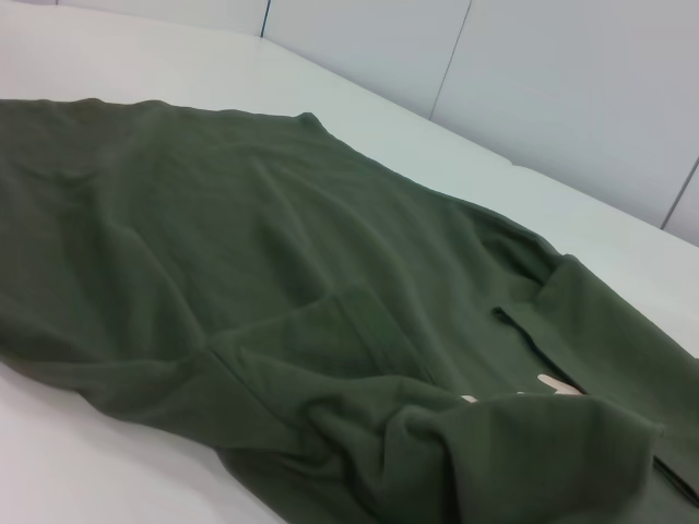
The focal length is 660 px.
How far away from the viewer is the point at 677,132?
0.858m

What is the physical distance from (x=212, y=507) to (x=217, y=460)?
2.5 centimetres

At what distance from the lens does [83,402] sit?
28.4 centimetres

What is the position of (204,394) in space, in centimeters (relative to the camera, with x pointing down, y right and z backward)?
(5.2, -5.6, -26.9)

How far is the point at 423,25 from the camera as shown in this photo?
3.480 feet

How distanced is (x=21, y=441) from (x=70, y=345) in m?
0.047

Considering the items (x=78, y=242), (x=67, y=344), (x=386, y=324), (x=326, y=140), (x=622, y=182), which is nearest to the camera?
(x=67, y=344)

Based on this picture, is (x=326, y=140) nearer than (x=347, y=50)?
Yes

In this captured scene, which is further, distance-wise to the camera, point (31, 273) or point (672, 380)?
point (672, 380)

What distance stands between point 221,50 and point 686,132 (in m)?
0.668

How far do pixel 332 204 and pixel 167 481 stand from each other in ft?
1.122

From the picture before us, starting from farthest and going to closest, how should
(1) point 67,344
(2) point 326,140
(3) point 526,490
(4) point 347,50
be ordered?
1. (4) point 347,50
2. (2) point 326,140
3. (1) point 67,344
4. (3) point 526,490

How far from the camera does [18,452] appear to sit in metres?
0.250

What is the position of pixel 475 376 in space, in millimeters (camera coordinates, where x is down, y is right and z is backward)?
(65, 78, -392)

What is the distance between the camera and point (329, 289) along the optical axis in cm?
40.9

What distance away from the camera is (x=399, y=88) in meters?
1.105

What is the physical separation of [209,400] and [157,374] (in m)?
0.024

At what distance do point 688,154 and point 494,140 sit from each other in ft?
0.883

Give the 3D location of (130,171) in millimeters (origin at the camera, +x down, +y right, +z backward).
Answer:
(-69, -154, -488)

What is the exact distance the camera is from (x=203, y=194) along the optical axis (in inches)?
20.05

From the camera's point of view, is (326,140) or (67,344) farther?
(326,140)

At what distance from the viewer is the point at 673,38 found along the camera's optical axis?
0.845 meters

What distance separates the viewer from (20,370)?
285 mm
